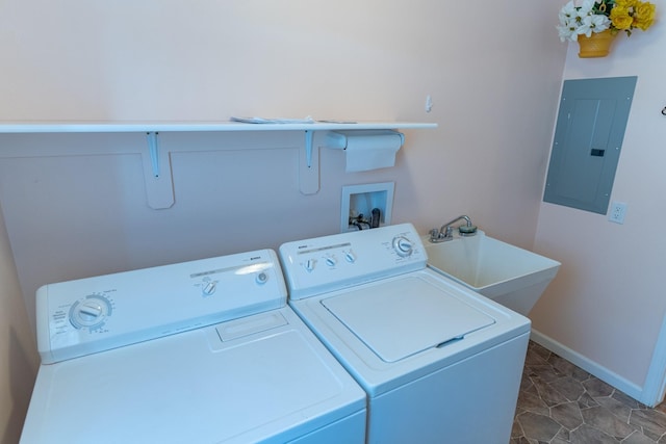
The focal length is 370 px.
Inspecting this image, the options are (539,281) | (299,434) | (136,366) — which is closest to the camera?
(299,434)

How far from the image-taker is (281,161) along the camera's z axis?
155 cm

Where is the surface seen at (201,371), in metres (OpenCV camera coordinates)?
(-0.36, 0.41, 1.01)

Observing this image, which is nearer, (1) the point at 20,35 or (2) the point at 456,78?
(1) the point at 20,35

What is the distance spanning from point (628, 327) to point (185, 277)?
2416 mm

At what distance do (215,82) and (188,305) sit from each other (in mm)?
790

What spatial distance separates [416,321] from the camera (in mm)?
1231

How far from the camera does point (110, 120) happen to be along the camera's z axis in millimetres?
1209

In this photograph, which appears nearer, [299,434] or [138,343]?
[299,434]

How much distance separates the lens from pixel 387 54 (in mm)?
1681

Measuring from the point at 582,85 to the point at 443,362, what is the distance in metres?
2.01

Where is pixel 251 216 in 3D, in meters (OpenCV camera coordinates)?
(-0.34, -0.02, 1.55)

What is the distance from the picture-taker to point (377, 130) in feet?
5.64

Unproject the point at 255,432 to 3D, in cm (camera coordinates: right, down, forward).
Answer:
(-17, 46, 81)

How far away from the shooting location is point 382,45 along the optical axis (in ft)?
5.44

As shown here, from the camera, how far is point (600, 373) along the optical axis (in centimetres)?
230

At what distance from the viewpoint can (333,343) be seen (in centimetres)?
111

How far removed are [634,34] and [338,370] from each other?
227 centimetres

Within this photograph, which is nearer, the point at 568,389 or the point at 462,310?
the point at 462,310

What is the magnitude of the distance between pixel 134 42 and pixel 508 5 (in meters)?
1.83

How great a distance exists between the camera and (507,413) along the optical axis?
1352mm

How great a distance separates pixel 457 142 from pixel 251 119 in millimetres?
1207

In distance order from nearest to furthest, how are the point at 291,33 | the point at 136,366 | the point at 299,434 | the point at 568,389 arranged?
1. the point at 299,434
2. the point at 136,366
3. the point at 291,33
4. the point at 568,389
